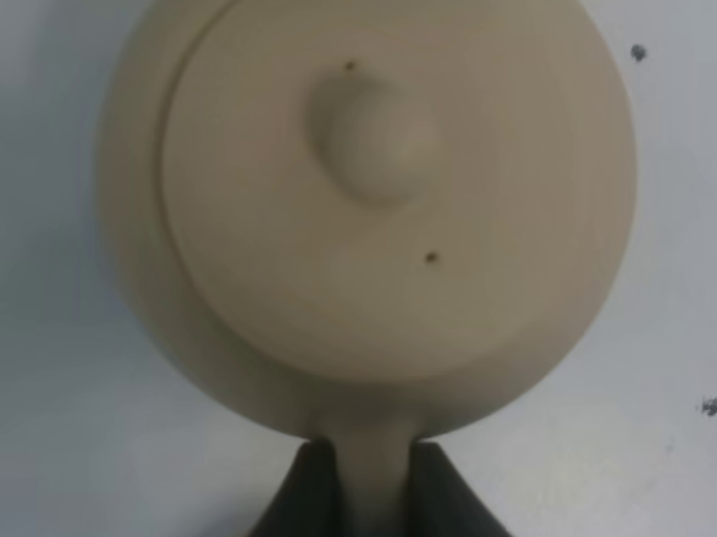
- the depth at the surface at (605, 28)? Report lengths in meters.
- The estimated depth of the surface at (605, 28) from the camera is 0.195m.
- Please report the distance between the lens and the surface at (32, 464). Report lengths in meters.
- In this image, the depth of the surface at (32, 464) is roughly 0.188m.
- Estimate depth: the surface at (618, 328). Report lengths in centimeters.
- The camera sees the surface at (618, 328) at a depth of 20.1cm.
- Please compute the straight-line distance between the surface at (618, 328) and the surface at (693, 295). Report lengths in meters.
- The vector from the surface at (618, 328) to the surface at (693, 295) has a length of 0.022m.
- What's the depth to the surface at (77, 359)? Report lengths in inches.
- Measured from the camera, the surface at (77, 359) is 7.4in away.
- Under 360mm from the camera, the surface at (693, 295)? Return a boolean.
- True
